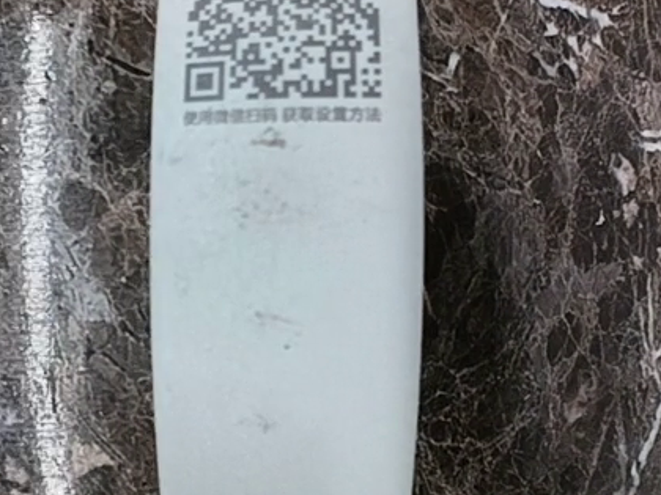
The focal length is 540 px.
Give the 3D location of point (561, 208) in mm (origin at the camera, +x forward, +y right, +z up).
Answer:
(187, 85, 14)

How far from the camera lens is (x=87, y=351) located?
0.522ft

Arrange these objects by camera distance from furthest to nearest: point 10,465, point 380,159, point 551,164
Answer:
point 551,164 > point 10,465 > point 380,159

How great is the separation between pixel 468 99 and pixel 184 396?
0.15m

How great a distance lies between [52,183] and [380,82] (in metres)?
0.14

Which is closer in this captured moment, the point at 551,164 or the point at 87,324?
the point at 87,324

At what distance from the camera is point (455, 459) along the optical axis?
178mm

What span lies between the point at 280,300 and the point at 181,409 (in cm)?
2.0

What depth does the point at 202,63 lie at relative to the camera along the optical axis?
0.06m

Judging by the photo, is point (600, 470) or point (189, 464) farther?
point (600, 470)

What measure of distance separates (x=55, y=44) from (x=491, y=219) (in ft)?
0.54

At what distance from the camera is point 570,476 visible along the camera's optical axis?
185mm

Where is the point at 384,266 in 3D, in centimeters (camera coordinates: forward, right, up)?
(6.5, 0.7, -0.2)

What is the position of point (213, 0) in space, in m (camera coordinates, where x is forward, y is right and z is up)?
(0.064, -0.015, 0.032)

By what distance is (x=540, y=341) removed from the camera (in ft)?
0.60

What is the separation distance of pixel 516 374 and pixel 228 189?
0.15m

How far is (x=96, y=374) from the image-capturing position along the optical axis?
0.522ft

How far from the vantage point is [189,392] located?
0.07 meters

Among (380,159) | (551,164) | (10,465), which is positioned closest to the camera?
(380,159)

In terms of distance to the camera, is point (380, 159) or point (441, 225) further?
point (441, 225)

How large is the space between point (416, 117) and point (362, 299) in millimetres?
23

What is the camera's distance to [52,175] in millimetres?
159

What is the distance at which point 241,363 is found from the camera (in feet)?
0.22
